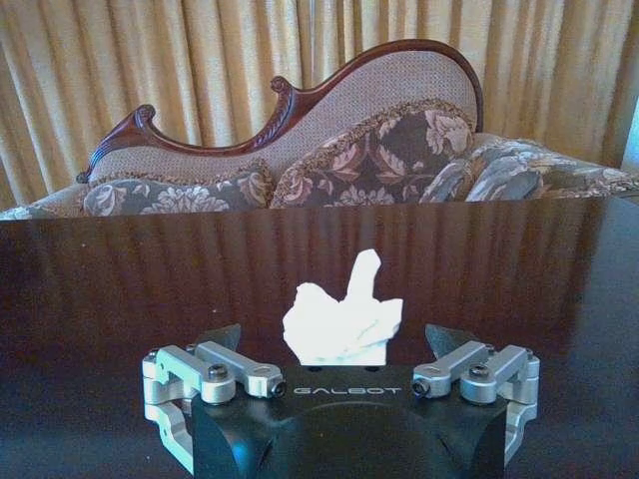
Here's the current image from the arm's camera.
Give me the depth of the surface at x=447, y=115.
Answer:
It's roughly 132.0 cm from the lens.
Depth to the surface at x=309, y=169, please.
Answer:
I'd say 138.5 cm.
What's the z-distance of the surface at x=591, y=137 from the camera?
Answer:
Close to 209.5 cm.
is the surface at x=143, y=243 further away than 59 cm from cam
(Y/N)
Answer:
N
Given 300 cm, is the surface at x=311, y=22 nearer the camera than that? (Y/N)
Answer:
Y
